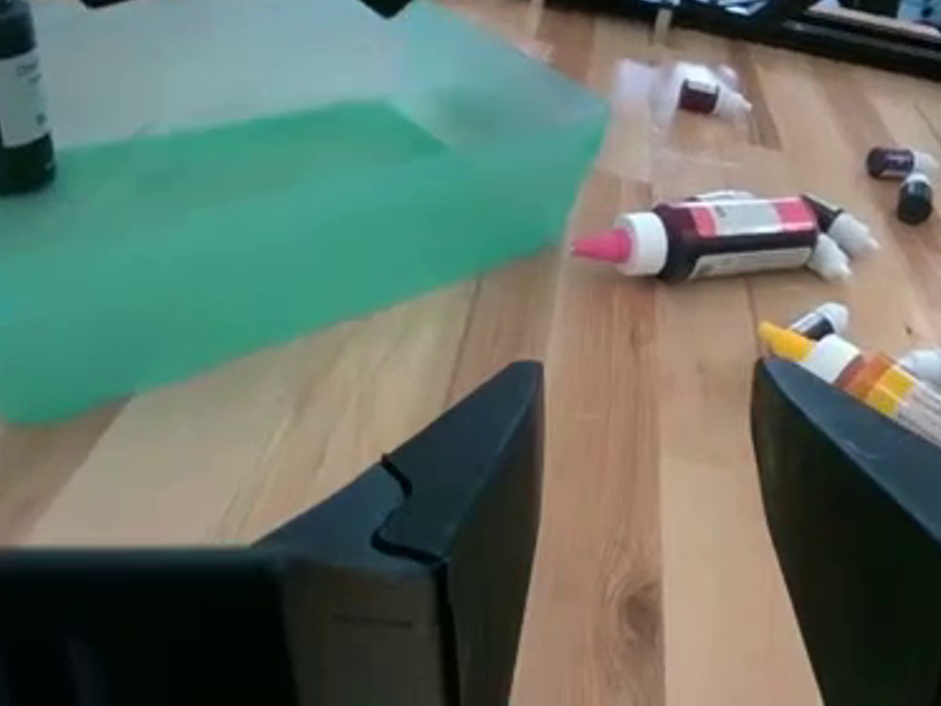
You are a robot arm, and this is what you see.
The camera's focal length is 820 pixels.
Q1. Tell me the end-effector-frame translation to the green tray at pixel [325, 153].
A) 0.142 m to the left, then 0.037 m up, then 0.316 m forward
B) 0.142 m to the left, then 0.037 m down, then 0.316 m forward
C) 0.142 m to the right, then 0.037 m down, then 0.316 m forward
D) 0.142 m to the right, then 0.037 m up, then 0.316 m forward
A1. B

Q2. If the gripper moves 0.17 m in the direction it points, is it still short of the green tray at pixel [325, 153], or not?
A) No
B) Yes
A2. B

